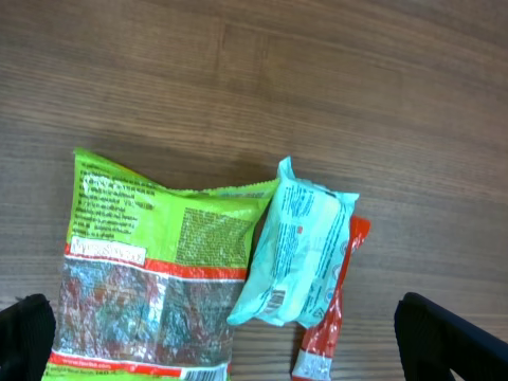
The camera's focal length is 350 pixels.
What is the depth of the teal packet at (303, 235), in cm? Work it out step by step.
Actual size ~ 11.0 cm
Edge pixels: (274, 324), (320, 185)
Size in pixels = sqrt((320 - 274)**2 + (324 - 185)**2) = 146 px
Distance = focal length * actual size / size in pixels = 350 * 11.0 / 146 = 26.4 cm
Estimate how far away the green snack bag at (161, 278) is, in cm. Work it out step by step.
Actual size ~ 12.3 cm
Edge pixels: (63, 265), (240, 290)
Size in pixels = sqrt((240 - 63)**2 + (290 - 265)**2) = 179 px
Distance = focal length * actual size / size in pixels = 350 * 12.3 / 179 = 24.1 cm
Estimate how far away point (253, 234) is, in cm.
26.6
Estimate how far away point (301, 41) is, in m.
0.282
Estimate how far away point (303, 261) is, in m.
0.251
